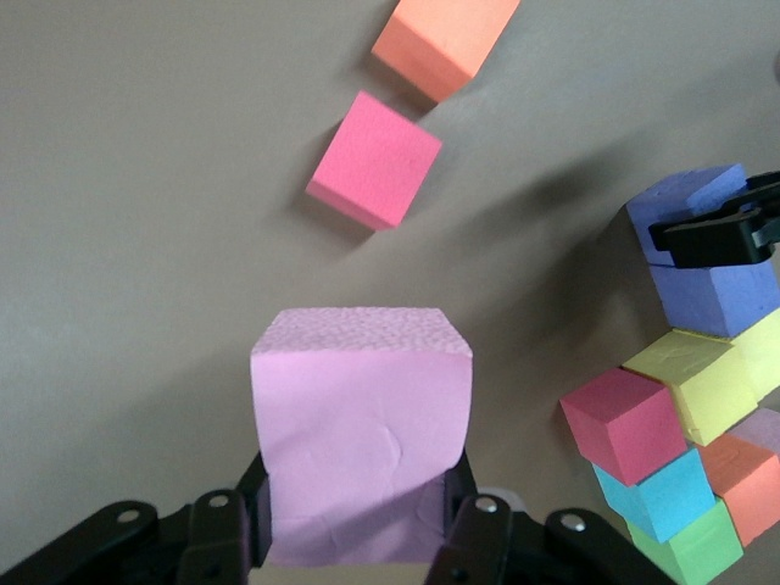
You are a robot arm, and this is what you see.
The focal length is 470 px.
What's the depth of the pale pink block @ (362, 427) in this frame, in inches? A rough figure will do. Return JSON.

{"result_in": 5}

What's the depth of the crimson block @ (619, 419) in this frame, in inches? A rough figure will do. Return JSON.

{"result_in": 14}

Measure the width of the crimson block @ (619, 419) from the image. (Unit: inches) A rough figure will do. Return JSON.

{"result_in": 3}

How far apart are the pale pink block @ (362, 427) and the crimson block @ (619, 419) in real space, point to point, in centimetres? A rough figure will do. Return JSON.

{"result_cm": 29}

